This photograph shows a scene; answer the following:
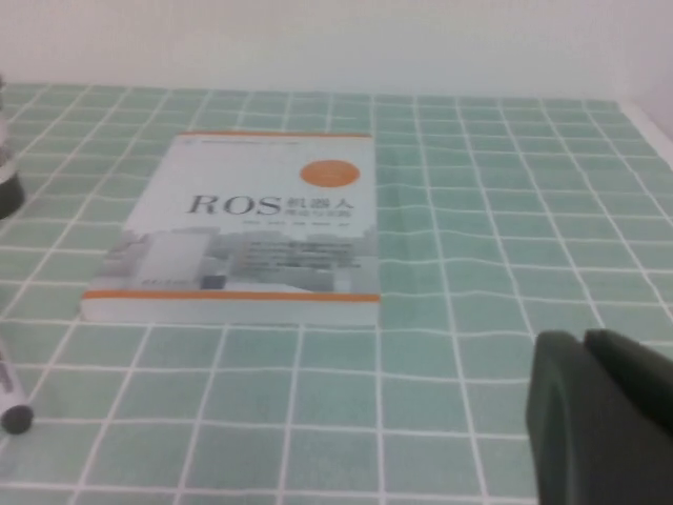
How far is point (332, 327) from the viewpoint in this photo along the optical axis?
15.77 inches

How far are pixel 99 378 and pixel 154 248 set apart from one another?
0.363ft

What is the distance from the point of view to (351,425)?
13.18 inches

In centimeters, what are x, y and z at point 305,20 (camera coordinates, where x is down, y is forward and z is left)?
(-26.6, 71.0, 2.5)

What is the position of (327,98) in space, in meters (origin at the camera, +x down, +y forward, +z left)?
(-0.189, 0.745, 0.001)

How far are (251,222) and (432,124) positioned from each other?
291 mm

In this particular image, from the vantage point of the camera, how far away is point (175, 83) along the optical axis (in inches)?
29.98

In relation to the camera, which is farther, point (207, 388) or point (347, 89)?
point (347, 89)

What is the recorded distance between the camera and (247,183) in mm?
525

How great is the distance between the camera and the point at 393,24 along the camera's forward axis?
708mm

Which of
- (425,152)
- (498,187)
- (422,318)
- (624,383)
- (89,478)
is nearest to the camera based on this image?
(624,383)

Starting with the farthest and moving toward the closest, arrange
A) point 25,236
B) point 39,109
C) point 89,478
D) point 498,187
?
1. point 39,109
2. point 498,187
3. point 25,236
4. point 89,478

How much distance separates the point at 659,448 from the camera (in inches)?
2.94

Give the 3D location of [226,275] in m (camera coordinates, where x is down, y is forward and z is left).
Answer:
(0.010, 0.417, 0.067)

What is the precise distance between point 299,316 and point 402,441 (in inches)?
4.30

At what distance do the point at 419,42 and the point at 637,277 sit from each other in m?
0.387

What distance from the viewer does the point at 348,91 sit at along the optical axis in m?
0.755

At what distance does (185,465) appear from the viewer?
0.313 m

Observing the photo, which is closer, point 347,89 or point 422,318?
point 422,318

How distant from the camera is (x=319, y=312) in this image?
0.399 metres

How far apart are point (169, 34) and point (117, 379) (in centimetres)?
49.4

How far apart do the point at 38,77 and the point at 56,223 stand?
353 mm

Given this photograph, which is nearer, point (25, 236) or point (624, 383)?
point (624, 383)
